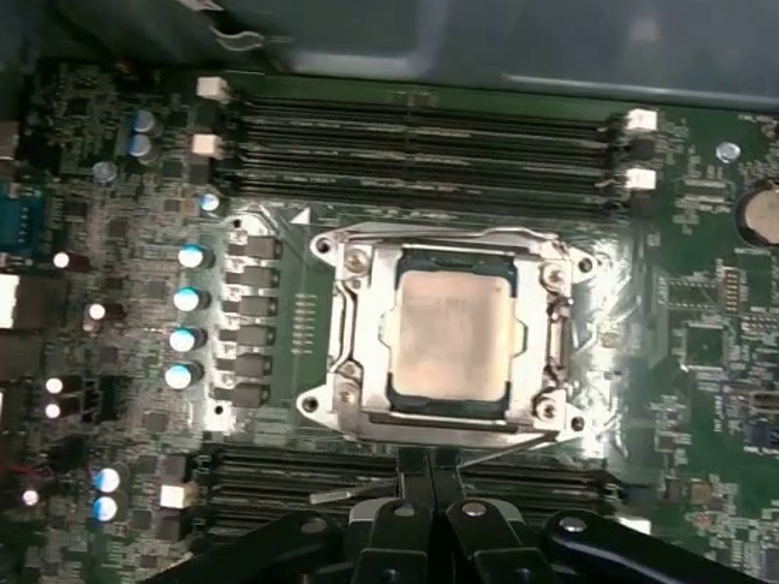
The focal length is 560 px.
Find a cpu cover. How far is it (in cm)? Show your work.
Pixel: (356, 335)
Edge pixels: (331, 325), (570, 345)
Span in pixels = sqrt((570 - 331)^2 + (345 - 325)^2) = 240 px
Actual span: about 8.3 cm
Distance from the camera = focal length * actual span / span in pixels = 560 * 8.3 / 240 = 19.4 cm
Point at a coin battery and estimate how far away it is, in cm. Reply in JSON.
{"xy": [771, 211], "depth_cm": 19.9}
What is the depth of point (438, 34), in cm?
17.6
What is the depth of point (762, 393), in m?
0.198
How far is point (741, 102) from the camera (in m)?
0.203
